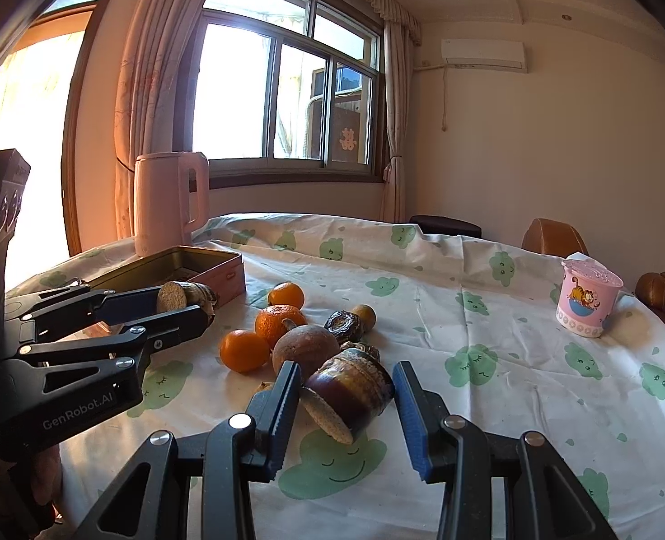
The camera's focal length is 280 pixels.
(1) In this picture, how far from the camera is the brown round fruit at 306,346 (meters)? Answer in JSON.
Solution: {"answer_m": 0.172}
(2) Distance from camera to the surface at 496,497: does it exceed 0.2 m? Answer in JSON.
Solution: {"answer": false}
(3) Can you tell how far the surface at 146,423 is from the camera (meters)? Answer in JSON.
Solution: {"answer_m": 0.137}
(4) distance from camera to the surface at 540,256 (meters)? Answer in JSON.
Solution: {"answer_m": 0.380}
(5) Between the surface at 516,269 and the surface at 347,59, what's closest to the camera? Answer in JSON.
Solution: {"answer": "surface at 516,269"}
